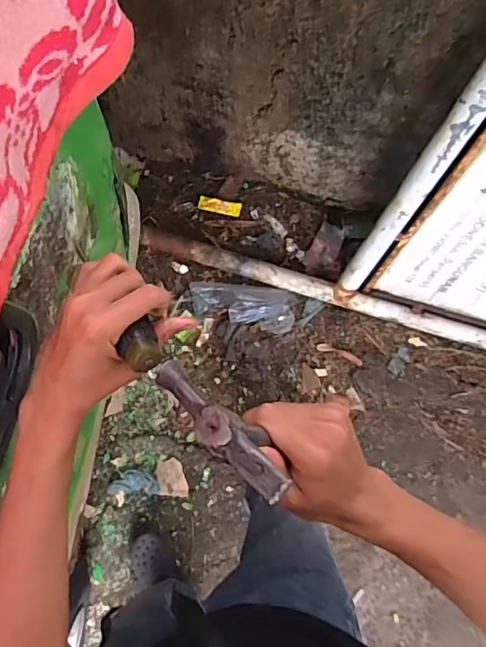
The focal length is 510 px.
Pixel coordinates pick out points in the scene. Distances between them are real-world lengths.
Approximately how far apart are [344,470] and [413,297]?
1110 mm

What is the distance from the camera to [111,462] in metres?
1.30

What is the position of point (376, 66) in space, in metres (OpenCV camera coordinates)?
(0.253, -0.522, 1.078)

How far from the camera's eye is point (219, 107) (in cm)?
126.9

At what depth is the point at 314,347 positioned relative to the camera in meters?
1.47

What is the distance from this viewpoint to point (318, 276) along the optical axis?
1.50m

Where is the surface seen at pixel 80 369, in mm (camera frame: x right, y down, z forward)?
(-122, 33, 356)

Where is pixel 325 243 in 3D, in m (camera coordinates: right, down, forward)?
(0.211, -0.231, 1.492)

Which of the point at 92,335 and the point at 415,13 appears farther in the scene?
the point at 415,13

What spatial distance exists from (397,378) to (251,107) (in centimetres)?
80.2

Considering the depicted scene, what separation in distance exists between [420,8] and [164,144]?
0.73 metres

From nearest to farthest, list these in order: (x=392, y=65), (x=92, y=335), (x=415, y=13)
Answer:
(x=92, y=335)
(x=415, y=13)
(x=392, y=65)

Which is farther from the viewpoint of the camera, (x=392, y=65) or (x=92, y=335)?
(x=392, y=65)

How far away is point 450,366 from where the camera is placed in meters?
1.48

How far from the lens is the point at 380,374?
4.746ft

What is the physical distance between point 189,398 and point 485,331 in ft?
4.31

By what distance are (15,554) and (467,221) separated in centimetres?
113.6

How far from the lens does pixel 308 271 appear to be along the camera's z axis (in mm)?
1491

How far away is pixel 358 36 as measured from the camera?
1.02 m

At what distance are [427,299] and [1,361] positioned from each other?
1200 millimetres

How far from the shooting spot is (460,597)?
41.7 cm

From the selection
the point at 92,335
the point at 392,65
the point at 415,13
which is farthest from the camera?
the point at 392,65
